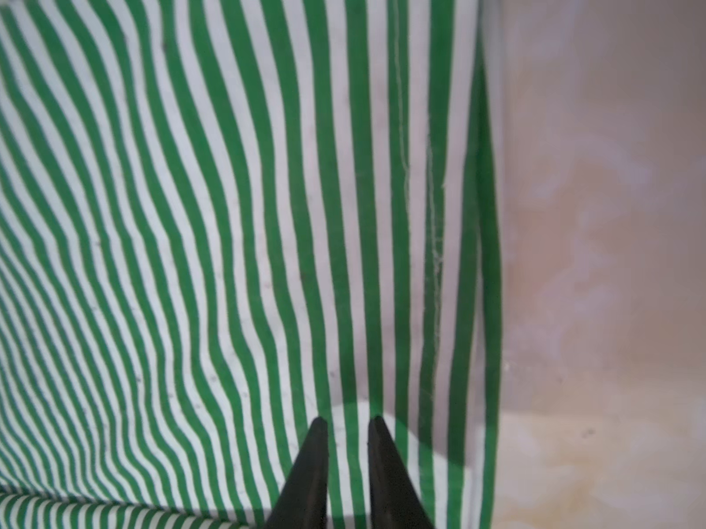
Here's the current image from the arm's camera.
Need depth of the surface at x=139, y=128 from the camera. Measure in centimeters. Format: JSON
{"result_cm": 9.0}

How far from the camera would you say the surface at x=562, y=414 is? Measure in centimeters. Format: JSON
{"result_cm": 9.5}

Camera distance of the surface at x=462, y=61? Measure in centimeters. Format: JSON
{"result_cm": 7.2}

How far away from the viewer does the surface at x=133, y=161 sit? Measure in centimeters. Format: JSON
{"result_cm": 9.3}

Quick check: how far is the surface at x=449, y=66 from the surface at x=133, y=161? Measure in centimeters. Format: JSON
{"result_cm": 9.7}

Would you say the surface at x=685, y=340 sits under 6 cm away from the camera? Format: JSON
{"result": false}

